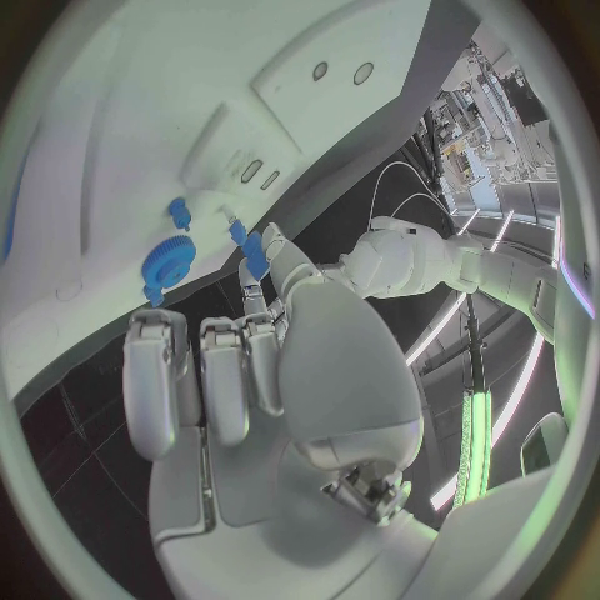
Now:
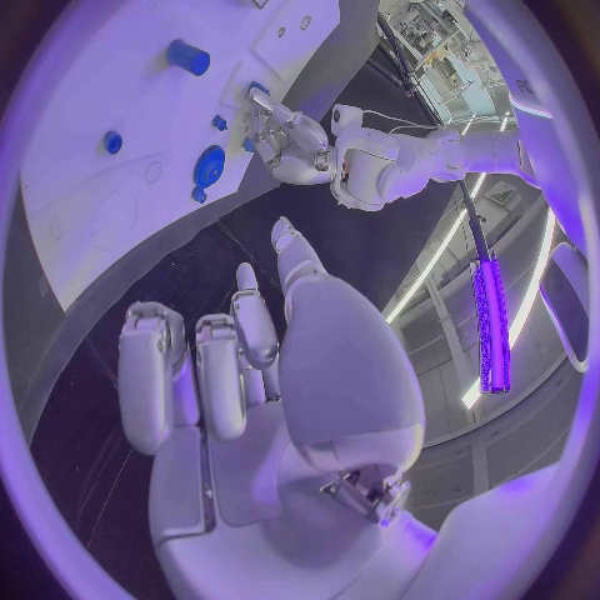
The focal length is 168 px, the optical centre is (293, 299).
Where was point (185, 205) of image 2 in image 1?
[137, 299]
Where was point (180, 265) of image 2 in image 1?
hidden
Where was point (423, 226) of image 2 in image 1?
[417, 323]
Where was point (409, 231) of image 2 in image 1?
[402, 327]
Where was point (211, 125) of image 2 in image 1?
[167, 213]
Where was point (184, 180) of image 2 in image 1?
[128, 281]
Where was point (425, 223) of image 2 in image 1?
[420, 320]
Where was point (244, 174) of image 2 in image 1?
[232, 253]
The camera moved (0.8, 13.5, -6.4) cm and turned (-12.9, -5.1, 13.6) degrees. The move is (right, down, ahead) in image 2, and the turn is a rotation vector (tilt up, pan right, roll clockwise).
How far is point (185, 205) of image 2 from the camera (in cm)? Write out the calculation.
Same point in image 1: (137, 299)
Lens distortion: too large to triangulate
Depth ≈ 23.3 cm
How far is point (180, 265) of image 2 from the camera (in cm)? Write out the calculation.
Same point in image 1: hidden, so can't triangulate
Depth ≈ 65.1 cm
